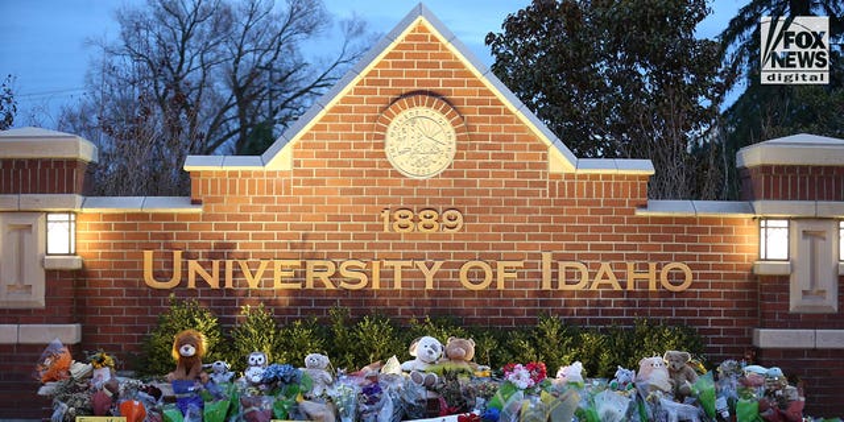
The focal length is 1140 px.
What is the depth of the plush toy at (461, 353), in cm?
971.1
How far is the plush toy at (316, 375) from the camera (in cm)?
887.5
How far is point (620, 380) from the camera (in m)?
9.219
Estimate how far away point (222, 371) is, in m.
9.418
